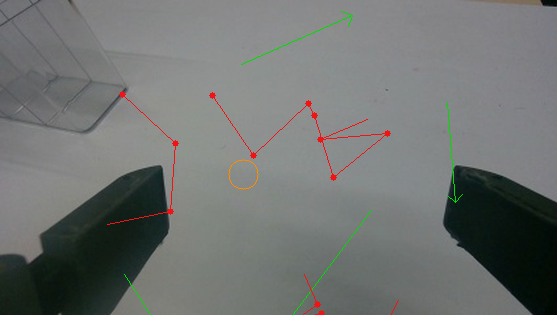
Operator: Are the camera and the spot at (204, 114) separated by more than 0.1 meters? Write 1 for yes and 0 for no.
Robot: 1
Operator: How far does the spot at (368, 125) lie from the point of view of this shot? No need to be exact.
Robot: About 0.20 meters.
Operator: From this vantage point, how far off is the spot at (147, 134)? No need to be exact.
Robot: About 0.22 meters.
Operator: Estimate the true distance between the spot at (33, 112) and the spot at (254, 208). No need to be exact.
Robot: About 0.19 meters.
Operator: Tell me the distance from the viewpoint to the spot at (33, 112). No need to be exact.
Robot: About 0.22 meters.
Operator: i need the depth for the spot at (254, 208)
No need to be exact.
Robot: About 0.17 meters.
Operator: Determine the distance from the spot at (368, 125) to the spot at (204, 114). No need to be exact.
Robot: About 0.12 meters.
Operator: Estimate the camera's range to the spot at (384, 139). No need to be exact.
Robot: About 0.19 meters.
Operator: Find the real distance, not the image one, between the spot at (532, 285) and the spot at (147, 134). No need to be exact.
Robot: About 0.22 meters.
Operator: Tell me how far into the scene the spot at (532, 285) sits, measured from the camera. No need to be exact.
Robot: About 0.06 meters.
